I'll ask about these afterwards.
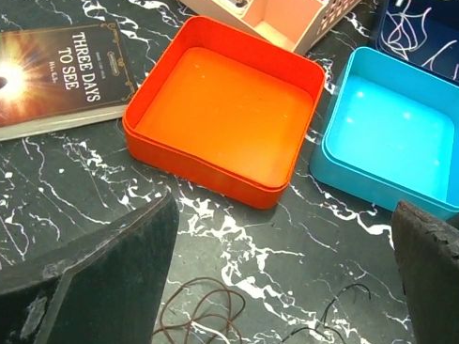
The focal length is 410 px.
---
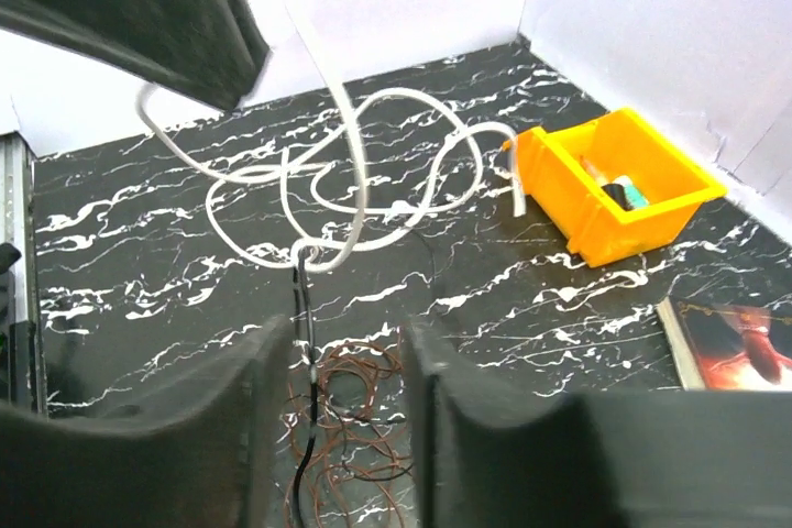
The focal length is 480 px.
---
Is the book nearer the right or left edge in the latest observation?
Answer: right
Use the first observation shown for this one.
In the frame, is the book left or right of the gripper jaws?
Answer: left
